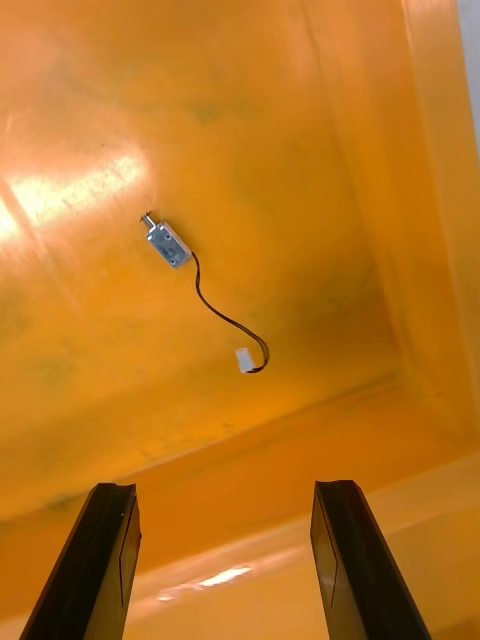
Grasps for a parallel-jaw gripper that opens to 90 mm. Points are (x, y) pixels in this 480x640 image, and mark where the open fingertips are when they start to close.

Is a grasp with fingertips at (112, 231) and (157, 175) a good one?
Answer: No

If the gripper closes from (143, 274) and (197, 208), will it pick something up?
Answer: Yes

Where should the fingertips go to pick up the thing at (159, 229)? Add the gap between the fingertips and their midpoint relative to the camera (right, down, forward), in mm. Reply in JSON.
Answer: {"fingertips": [[140, 260], [191, 213]], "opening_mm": 34, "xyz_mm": [-31, -35, 189]}

